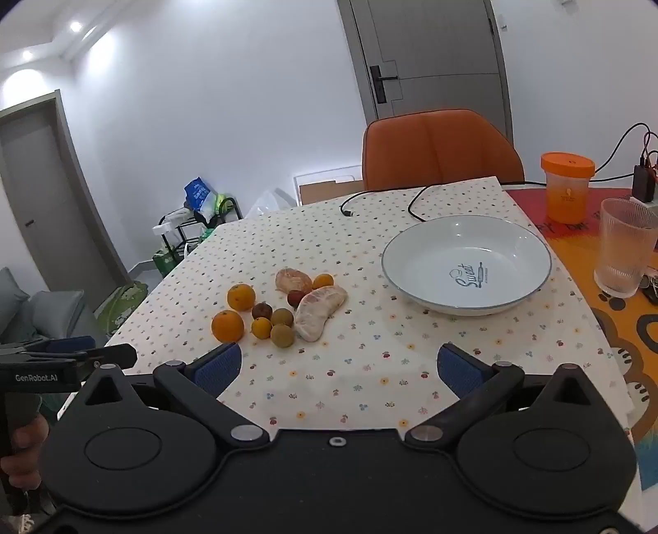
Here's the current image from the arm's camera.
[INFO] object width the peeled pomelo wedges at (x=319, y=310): 39mm.
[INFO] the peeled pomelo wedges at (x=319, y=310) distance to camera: 353mm.
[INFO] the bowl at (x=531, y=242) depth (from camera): 335mm.
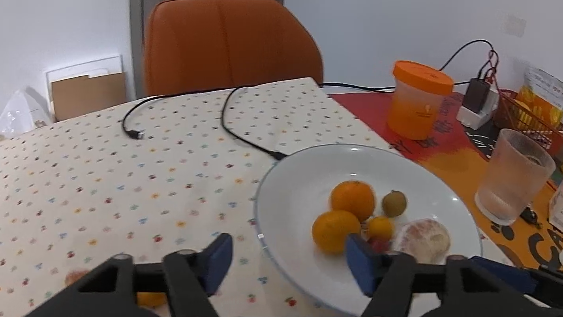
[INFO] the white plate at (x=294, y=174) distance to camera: 283mm.
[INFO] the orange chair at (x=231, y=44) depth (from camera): 634mm.
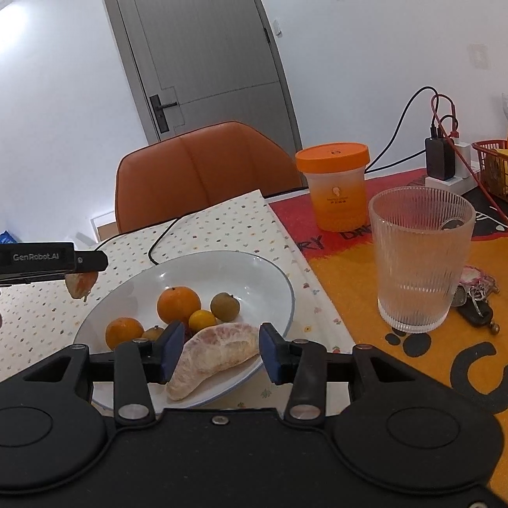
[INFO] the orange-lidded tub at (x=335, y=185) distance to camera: 340mm.
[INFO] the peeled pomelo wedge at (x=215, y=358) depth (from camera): 214mm.
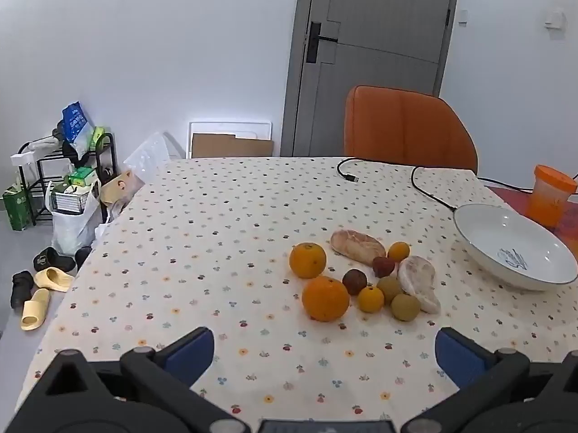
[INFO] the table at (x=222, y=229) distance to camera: 415mm.
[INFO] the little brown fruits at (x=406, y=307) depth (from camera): 312mm.
